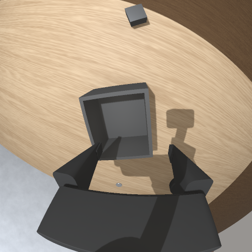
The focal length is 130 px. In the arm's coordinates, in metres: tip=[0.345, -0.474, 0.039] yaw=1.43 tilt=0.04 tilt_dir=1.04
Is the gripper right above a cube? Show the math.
Cube: pixel (136, 14)
Spot straight below the gripper: (136, 120)
Offset right in the image ≈ 0.000 m
Offset up in the image ≈ 0.199 m
Image right, in the arm's axes = (cos(yaw), sin(yaw)) = (cos(1.43), sin(1.43)) = (0.140, 0.990)
Image up, in the arm's axes = (-sin(yaw), cos(yaw)) = (-0.990, 0.140)
Move = offset right × image right + offset up × image up = 0.000 × (0.140, 0.990) + 0.199 × (-0.990, 0.140) = (-0.197, 0.028) m
New position = tip + move = (0.345, -0.474) + (-0.197, 0.028) = (0.148, -0.446) m
Length of the move = √((-0.197)² + 0.028²) = 0.199 m
Lined up (within 0.02 m)? 0.199 ≥ 0.02, so no
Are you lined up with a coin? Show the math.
Coin: pixel (118, 184)
Spot straight below the gripper: (136, 120)
Offset right in the image ≈ -0.051 m
Offset up in the image ≈ -0.207 m
Image right, in the arm's axes = (cos(yaw), sin(yaw)) = (cos(1.43), sin(1.43)) = (0.140, 0.990)
Image up, in the arm's axes = (-sin(yaw), cos(yaw)) = (-0.990, 0.140)
Move = offset right × image right + offset up × image up = -0.051 × (0.140, 0.990) + (-0.207) × (-0.990, 0.140) = (0.198, -0.079) m
New position = tip + move = (0.345, -0.474) + (0.198, -0.079) = (0.543, -0.553) m
Length of the move = √(0.198² + (-0.079)²) = 0.213 m
Lined up (within 0.02 m)? 0.213 ≥ 0.02, so no
